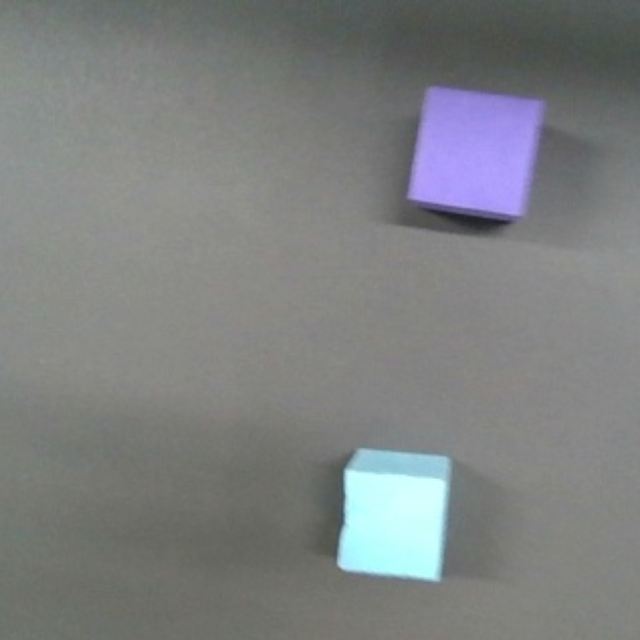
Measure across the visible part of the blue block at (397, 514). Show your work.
Actual size ≈ 5.8 cm
Opposite edges: (347, 510), (447, 519)
Size in pixels = √((447 - 347)² + (519 - 510)²) = 100 px
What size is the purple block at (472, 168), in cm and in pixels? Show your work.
Actual size ≈ 6.4 cm
Opposite edges: (465, 212), (485, 92)
Size in pixels = √((485 - 465)² + (212 - 92)²) = 122 px
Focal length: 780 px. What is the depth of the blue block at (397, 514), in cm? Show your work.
Depth = focal length · actual size / size in pixels = 780 · 5.8 / 100 = 45.2 cm
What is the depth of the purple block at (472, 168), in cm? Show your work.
Depth = focal length · actual size / size in pixels = 780 · 6.4 / 122 = 40.9 cm
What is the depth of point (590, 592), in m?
0.504
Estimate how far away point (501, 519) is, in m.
0.506
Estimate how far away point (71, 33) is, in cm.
49.7
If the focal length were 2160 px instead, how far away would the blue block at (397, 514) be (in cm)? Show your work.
Depth = focal length · actual size / size in pixels = 2160 · 5.8 / 100 = 125.3 cm
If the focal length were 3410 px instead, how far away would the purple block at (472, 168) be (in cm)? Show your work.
Depth = focal length · actual size / size in pixels = 3410 · 6.4 / 122 = 178.9 cm
